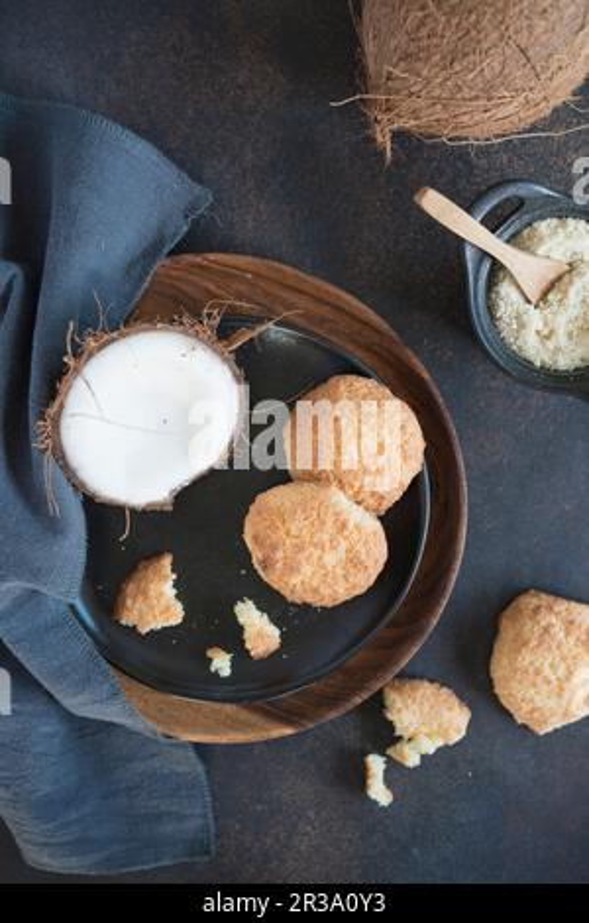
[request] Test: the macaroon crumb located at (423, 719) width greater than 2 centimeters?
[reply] yes
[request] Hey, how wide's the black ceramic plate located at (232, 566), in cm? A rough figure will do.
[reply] 20 centimeters
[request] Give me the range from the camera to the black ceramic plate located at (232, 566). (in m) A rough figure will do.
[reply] Approximately 0.88 meters.
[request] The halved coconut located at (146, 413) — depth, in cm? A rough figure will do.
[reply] Depth: 82 centimeters.
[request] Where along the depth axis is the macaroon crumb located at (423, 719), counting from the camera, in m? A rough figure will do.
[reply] Roughly 0.92 meters.
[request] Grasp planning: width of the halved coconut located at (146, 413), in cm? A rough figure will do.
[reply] 10 centimeters
